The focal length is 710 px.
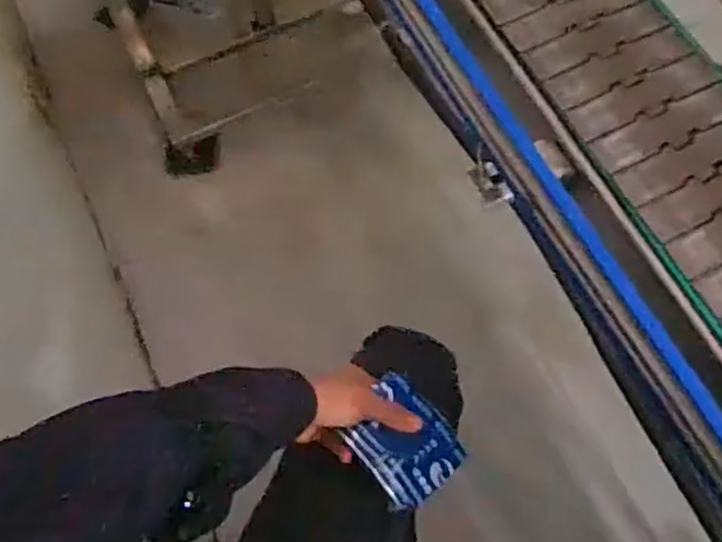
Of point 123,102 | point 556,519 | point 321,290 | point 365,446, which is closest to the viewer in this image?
point 365,446

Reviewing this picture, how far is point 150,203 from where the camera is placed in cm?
180.9

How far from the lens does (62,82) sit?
1.635m

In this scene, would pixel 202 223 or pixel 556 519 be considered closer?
pixel 556 519

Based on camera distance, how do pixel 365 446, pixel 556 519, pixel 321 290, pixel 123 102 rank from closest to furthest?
pixel 365 446
pixel 556 519
pixel 123 102
pixel 321 290

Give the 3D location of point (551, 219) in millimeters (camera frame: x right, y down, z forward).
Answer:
(153, -42, 570)

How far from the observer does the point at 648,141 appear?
0.657m

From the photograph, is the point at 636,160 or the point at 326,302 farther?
the point at 326,302

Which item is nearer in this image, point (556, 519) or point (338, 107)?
point (556, 519)

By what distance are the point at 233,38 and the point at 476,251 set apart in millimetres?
744

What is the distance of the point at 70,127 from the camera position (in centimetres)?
167.9

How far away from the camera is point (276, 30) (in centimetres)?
161.7

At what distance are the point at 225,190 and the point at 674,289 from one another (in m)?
1.398

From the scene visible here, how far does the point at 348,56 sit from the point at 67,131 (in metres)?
0.695

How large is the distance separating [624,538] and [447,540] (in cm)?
44.2

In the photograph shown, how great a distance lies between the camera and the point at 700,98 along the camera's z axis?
2.202 feet

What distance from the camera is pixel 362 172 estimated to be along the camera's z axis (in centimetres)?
178.3

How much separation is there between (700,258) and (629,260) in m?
0.058

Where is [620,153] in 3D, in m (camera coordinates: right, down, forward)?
(0.241, -0.109, 0.654)

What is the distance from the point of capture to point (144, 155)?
1.768 meters

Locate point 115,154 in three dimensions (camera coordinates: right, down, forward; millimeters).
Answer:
(-605, -287, 1738)

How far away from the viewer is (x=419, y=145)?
1697 millimetres

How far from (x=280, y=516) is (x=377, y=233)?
1.195 meters
